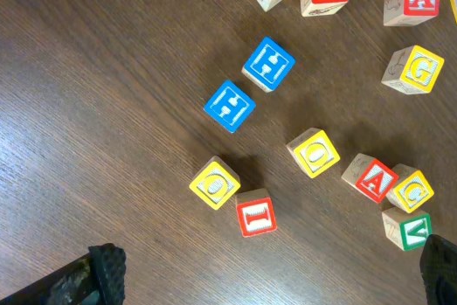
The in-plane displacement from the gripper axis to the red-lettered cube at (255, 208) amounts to 0.7 cm left and 7.0 cm down.
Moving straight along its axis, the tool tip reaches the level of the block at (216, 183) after 12.7 cm.
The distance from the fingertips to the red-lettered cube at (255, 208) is 14.2 cm.
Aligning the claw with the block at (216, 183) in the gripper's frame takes 3.8 cm left and 4.7 cm down.
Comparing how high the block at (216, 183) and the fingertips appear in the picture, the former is higher.
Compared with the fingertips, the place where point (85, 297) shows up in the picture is lower.
